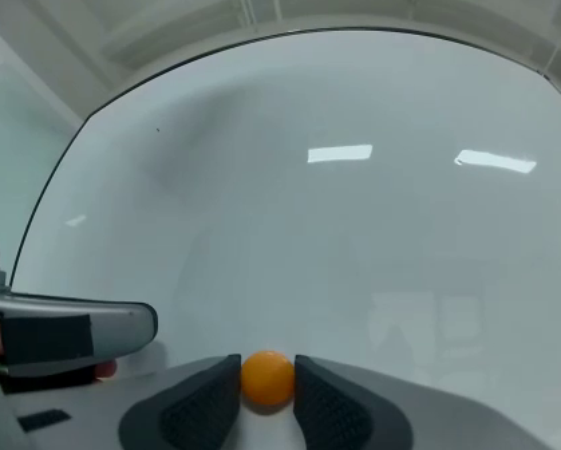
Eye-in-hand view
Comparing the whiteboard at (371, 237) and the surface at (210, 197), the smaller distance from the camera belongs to the whiteboard at (371, 237).
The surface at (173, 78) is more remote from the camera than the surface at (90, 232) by 141 millimetres.
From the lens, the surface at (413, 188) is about 137 millimetres away.
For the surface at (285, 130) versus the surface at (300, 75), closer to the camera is the surface at (285, 130).
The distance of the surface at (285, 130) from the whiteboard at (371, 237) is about 125 millimetres.
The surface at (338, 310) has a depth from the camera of 110 millimetres.
